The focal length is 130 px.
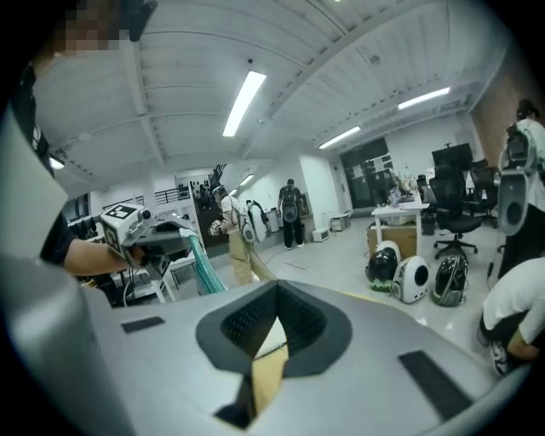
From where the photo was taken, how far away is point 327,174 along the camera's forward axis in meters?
4.18

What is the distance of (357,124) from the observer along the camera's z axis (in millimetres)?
2588

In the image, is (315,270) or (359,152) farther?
(359,152)

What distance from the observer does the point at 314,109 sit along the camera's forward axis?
2.23 metres

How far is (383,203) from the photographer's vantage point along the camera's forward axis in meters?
1.67

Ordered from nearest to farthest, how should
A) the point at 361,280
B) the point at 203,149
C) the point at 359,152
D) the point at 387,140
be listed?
the point at 361,280 → the point at 203,149 → the point at 387,140 → the point at 359,152

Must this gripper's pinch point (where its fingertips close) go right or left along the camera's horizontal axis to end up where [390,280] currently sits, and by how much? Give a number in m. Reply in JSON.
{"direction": "right", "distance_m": 1.157}

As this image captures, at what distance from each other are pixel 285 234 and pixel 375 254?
2243mm

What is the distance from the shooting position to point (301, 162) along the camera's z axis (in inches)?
138.40

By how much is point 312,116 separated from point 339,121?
3.016 feet

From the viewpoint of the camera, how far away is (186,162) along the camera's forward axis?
2.73m

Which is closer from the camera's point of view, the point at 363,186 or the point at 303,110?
the point at 303,110

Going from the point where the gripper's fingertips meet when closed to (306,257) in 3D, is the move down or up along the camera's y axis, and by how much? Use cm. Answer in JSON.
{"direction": "down", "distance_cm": 79.2}

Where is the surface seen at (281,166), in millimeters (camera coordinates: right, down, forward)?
(148, -1664, 4099)

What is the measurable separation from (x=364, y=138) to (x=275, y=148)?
3.10 metres

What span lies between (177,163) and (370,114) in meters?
4.91

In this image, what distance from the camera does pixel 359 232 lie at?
9.753 ft

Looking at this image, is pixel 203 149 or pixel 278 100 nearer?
pixel 278 100

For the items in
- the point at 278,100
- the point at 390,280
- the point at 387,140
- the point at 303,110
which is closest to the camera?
the point at 390,280

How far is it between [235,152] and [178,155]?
1.54 m

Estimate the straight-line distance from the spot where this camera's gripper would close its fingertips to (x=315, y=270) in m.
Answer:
2.15

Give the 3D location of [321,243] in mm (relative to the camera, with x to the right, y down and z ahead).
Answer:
(1098, 676, 3049)

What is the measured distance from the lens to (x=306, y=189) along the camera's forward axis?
3.54 metres

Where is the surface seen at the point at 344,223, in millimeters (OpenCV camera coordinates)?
(2060, 211, 3672)

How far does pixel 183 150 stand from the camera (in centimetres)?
246.2

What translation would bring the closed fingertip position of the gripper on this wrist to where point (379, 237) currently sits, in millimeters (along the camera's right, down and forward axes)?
(1355, 218, 1320)

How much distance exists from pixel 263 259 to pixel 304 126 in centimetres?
350.8
